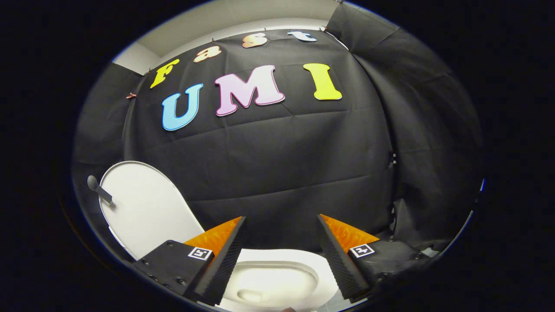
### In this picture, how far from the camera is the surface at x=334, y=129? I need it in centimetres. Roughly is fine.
65 cm

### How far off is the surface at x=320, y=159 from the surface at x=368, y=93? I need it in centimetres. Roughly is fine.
59 cm

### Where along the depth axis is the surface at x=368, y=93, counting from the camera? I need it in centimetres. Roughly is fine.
65 cm

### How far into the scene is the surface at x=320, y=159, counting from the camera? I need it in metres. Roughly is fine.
0.65 m

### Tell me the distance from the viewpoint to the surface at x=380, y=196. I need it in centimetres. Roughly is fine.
67 cm

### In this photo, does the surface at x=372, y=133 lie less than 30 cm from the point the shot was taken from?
no

